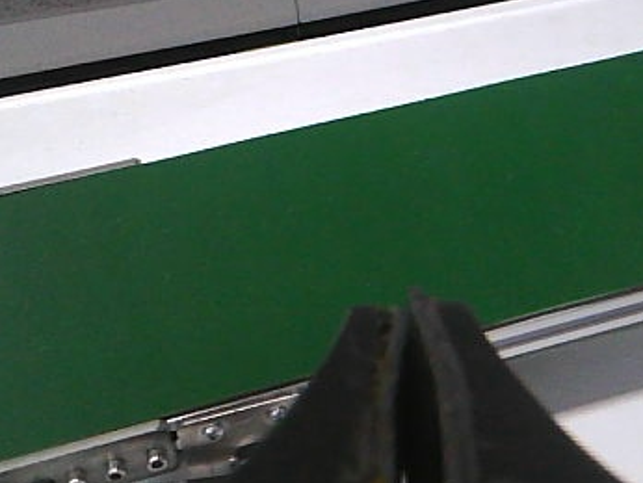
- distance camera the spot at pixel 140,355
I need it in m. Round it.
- The spot at pixel 140,355 sits about 0.38 m away.
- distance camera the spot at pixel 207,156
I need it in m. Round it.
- The spot at pixel 207,156 sits about 0.46 m away.
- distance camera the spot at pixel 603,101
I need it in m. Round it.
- The spot at pixel 603,101 sits about 0.45 m away.
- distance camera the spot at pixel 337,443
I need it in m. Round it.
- The spot at pixel 337,443 sits about 0.08 m away.
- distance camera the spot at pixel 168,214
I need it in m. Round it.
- The spot at pixel 168,214 sits about 0.43 m away.
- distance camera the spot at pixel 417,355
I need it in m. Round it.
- The spot at pixel 417,355 sits about 0.11 m away.
